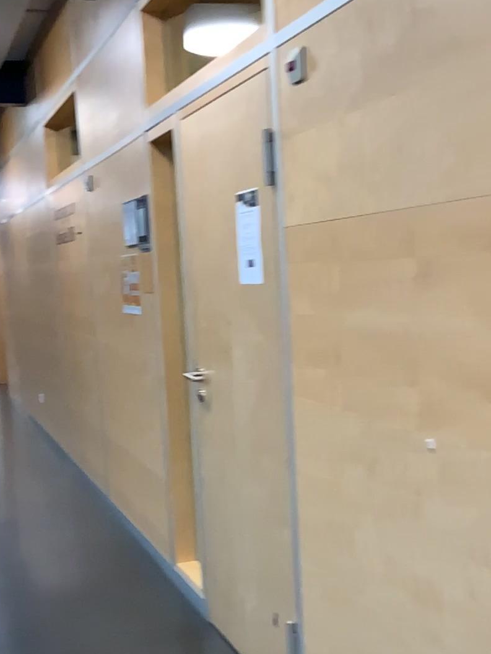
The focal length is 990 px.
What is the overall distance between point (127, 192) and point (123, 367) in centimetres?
88

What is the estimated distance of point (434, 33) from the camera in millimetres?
2026

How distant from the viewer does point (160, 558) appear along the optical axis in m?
4.75

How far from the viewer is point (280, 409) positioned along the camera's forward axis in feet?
9.82

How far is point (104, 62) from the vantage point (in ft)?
15.9

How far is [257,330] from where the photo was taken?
314cm

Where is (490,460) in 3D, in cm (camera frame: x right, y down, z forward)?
(48, 26, 192)

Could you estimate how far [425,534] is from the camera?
218cm

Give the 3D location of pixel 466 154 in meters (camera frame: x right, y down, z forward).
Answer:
(0.43, -0.33, 1.94)

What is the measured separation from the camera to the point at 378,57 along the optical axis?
2.27 meters

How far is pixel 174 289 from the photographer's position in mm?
4092

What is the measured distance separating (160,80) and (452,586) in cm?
296

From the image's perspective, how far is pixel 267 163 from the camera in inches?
116

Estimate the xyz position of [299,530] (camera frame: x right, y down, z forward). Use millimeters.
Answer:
(162, 608, 2913)
